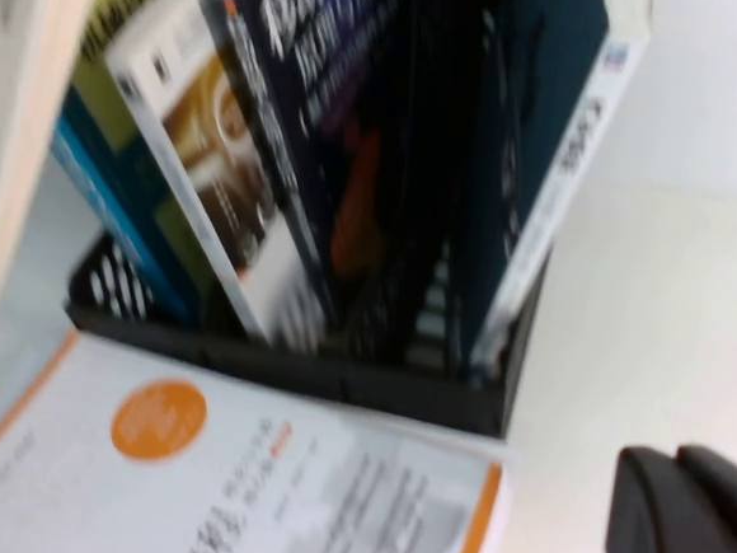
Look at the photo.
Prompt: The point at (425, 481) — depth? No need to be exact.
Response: 15 inches

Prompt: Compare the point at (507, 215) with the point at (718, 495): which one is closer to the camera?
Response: the point at (718, 495)

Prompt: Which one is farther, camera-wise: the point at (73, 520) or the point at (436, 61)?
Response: the point at (436, 61)

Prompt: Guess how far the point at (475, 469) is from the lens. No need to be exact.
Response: 15 inches

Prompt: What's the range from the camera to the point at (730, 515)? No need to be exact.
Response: 4 inches

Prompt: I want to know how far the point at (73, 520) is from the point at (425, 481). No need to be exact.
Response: 7 inches

